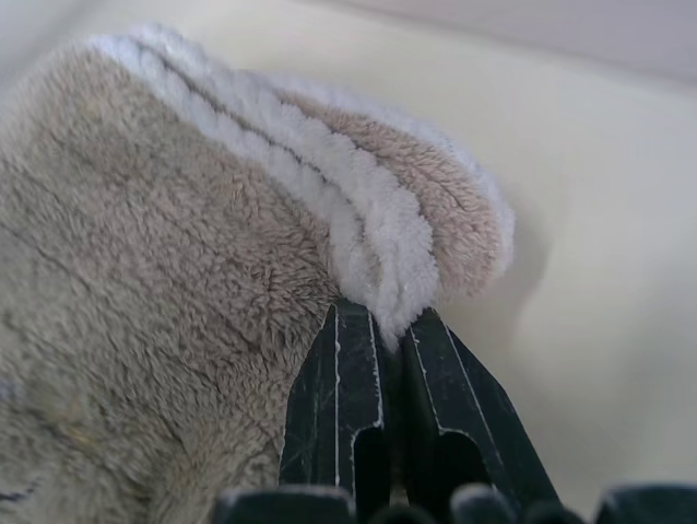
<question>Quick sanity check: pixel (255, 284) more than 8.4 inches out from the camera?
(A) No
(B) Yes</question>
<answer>(A) No</answer>
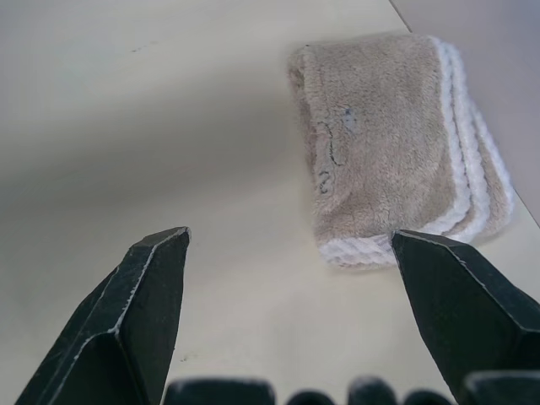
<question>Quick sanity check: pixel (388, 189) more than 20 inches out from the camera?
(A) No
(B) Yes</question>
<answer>(A) No</answer>
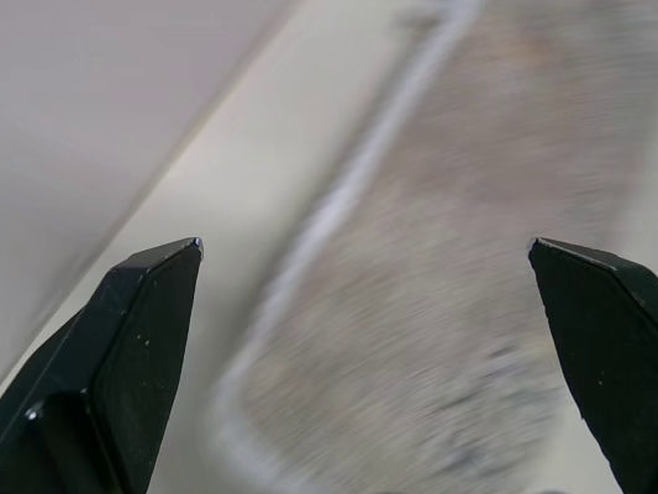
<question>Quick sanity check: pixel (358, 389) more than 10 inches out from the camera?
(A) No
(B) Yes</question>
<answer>(A) No</answer>
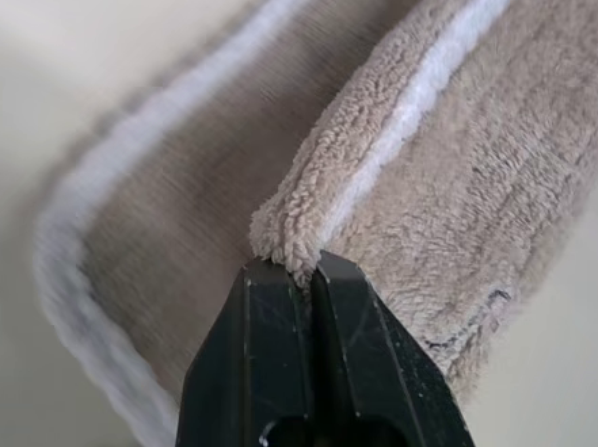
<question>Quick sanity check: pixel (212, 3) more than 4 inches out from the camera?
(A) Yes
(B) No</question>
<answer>(A) Yes</answer>
